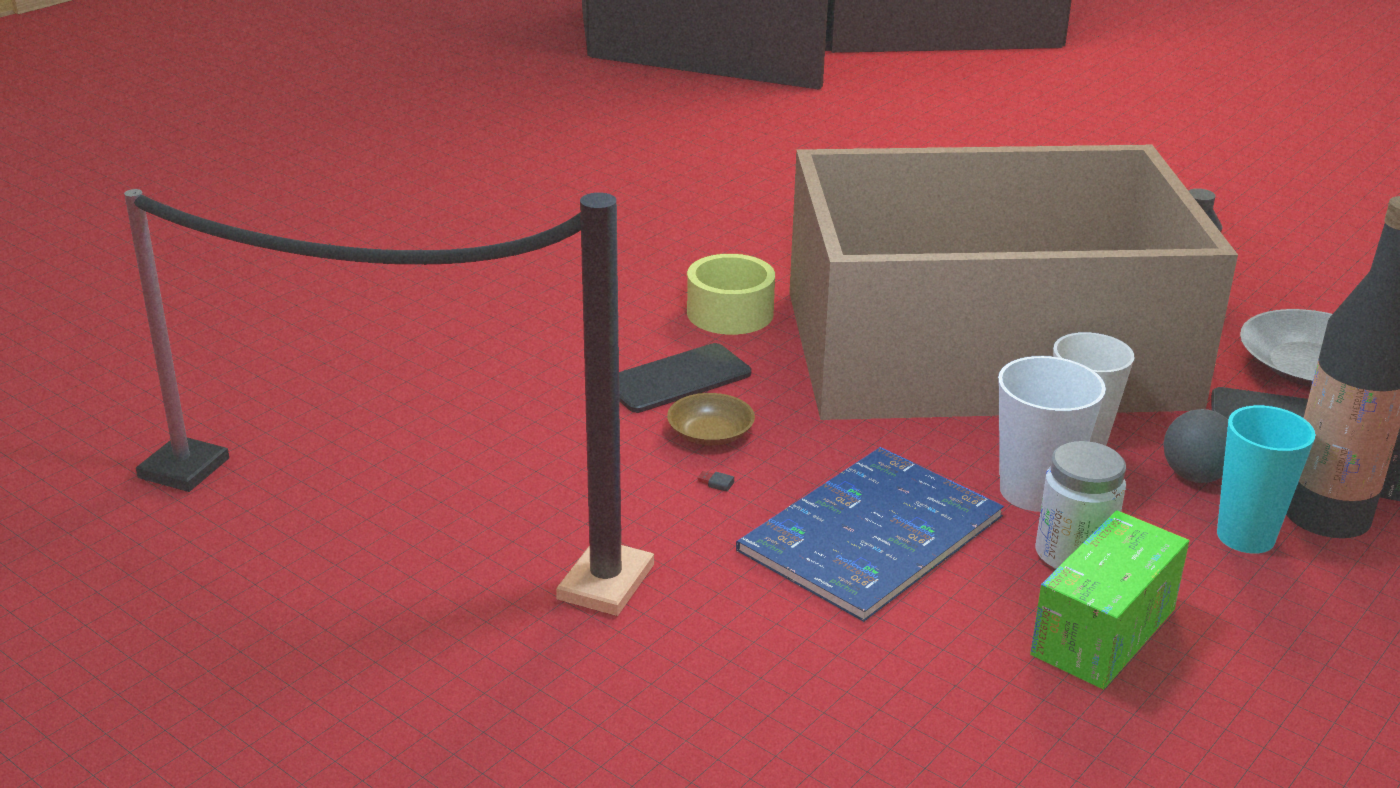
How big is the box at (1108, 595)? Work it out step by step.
Actual size ~ 14.4 cm
Opposite edges: (1049, 663), (1166, 531)
Size in the image = sqrt((1166 - 1049)**2 + (663 - 531)**2) = 176 px
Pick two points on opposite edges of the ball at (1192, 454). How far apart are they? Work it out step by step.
Actual size ~ 6.5 cm
Opposite edges: (1190, 480), (1198, 409)
Size in the image = sqrt((1198 - 1190)**2 + (480 - 409)**2) = 71 px
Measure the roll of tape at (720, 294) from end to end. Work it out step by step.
Actual size ~ 9.0 cm
Opposite edges: (687, 294), (773, 294)
Size in the image = 773 - 687 = 86 px
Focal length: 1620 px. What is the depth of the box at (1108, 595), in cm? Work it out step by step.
Depth = focal length * actual size / size in the image = 1620 * 14.4 / 176 = 132.5 cm
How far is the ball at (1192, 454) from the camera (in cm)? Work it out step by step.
Depth = focal length * actual size / size in the image = 1620 * 6.5 / 71 = 148.3 cm
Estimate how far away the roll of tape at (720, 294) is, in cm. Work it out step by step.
Depth = focal length * actual size / size in the image = 1620 * 9.0 / 86 = 169.5 cm
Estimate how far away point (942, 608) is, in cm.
131.7
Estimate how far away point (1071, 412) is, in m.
1.365
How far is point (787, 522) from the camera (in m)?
1.396
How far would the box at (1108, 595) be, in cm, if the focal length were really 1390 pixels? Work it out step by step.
Depth = focal length * actual size / size in the image = 1390 * 14.4 / 176 = 113.7 cm
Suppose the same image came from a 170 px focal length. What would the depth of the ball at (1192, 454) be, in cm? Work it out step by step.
Depth = focal length * actual size / size in the image = 170 * 6.5 / 71 = 15.6 cm
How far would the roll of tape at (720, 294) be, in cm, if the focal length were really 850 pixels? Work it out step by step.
Depth = focal length * actual size / size in the image = 850 * 9.0 / 86 = 89.0 cm
